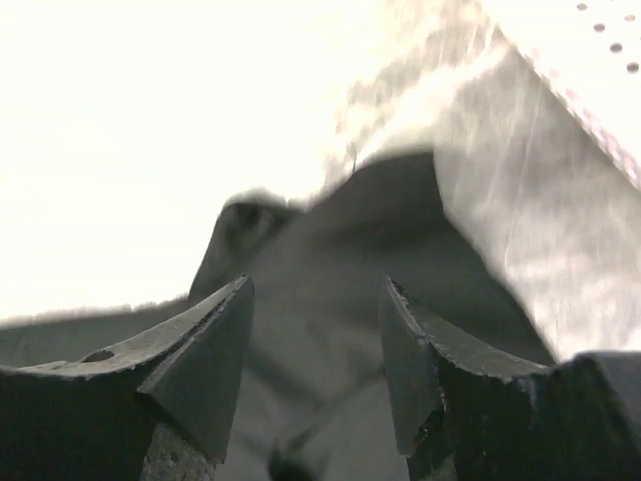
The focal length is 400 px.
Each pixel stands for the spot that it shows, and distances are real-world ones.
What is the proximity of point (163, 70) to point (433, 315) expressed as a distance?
18.2 cm

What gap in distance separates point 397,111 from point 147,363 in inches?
6.47

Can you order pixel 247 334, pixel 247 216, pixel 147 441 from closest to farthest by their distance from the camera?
pixel 147 441 → pixel 247 334 → pixel 247 216

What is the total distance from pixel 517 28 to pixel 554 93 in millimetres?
36

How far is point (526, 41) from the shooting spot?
173mm

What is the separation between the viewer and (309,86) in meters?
0.196

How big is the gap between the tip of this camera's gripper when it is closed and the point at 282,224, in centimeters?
7.5

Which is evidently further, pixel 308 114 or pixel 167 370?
pixel 308 114

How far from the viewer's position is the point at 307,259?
22.1 cm

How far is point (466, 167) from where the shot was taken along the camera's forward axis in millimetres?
199

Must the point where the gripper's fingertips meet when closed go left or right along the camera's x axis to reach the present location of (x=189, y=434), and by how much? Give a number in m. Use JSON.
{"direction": "left", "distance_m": 0.025}

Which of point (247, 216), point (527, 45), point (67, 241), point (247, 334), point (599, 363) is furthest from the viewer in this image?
point (67, 241)

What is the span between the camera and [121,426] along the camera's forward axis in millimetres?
59

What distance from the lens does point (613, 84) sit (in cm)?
17.4

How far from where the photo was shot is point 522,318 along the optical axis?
217 mm

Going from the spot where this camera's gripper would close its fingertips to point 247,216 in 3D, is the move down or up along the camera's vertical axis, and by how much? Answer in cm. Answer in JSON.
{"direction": "up", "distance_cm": 3.0}

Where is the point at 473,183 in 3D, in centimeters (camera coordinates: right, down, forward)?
(7.4, -2.8, 20.0)

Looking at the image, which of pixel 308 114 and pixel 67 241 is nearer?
pixel 308 114

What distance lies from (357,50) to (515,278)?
0.144 meters

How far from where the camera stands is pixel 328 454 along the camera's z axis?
25.7cm

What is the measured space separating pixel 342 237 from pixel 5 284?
0.713ft

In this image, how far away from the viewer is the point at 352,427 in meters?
0.250

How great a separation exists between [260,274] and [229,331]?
0.363 feet

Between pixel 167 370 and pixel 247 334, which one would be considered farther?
pixel 247 334

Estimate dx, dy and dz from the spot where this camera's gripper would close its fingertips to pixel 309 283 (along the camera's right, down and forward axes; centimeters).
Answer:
(-0.5, 0.7, 7.6)

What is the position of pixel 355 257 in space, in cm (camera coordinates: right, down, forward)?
(1.5, 1.0, 21.8)

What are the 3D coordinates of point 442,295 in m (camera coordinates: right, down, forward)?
(0.063, 0.031, 0.218)
